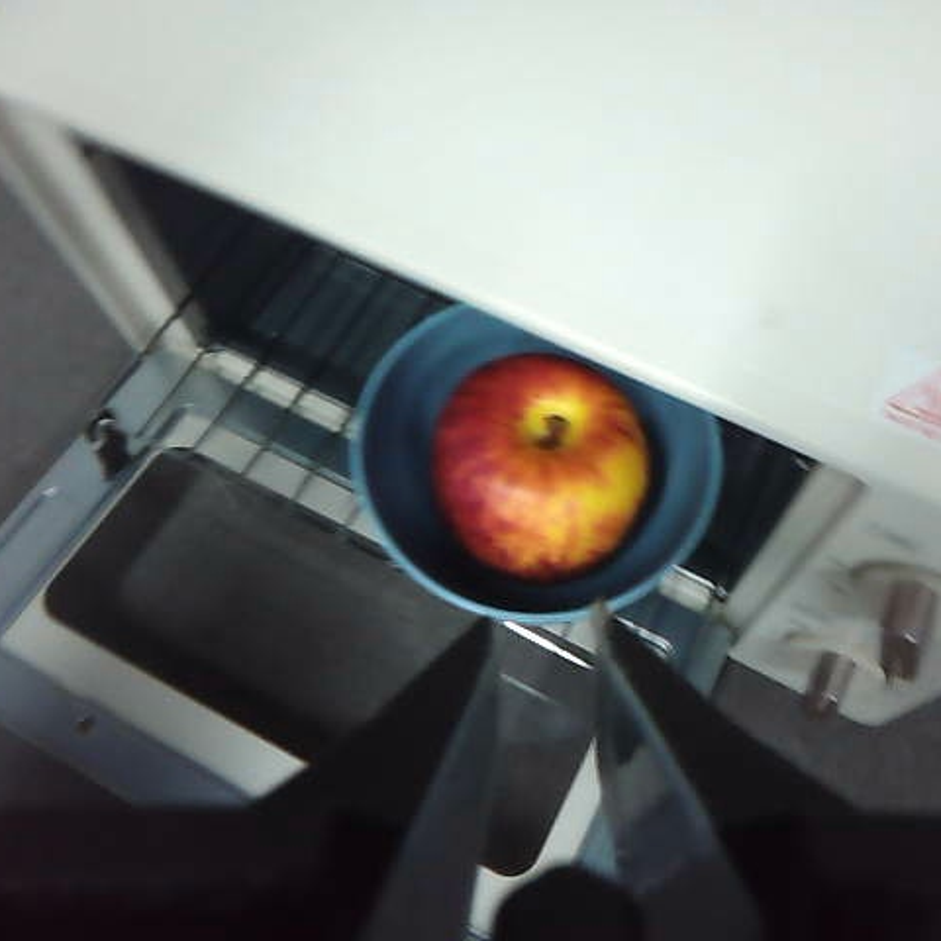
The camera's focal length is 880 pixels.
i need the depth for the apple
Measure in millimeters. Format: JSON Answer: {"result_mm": 276}
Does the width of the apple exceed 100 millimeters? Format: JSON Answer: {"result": false}
